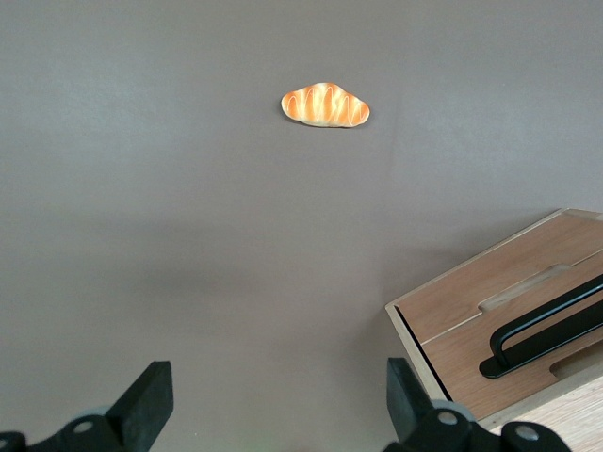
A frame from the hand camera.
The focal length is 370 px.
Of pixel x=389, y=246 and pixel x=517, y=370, pixel x=389, y=246 is lower.
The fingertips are 0.449 m off the table.
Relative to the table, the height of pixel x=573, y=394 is 0.321 m.
